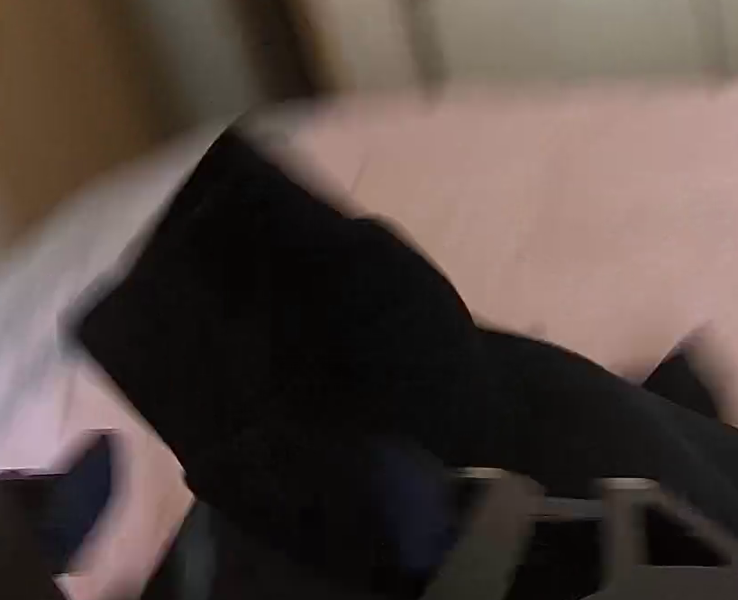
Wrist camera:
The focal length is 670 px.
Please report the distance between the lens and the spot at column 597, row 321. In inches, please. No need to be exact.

Around 20 in.

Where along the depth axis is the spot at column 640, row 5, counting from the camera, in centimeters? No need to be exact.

Around 169 cm.

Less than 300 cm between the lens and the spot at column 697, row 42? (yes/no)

Yes.

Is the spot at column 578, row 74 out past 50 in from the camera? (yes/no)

Yes.

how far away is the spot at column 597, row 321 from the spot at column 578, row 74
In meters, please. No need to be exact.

Around 1.61 m.

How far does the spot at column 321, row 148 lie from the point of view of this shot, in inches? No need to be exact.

Around 42 in.

